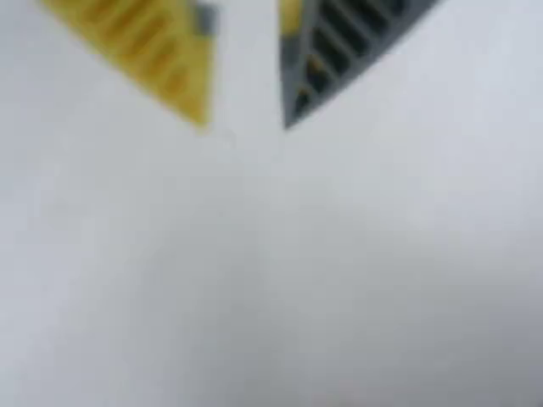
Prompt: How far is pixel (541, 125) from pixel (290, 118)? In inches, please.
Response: ~3.9 inches

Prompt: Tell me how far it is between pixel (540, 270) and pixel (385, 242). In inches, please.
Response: ~2.3 inches

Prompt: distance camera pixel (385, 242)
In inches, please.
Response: ~6.0 inches

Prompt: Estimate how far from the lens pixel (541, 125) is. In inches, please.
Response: ~5.2 inches

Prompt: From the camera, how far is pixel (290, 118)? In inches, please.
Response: ~3.7 inches

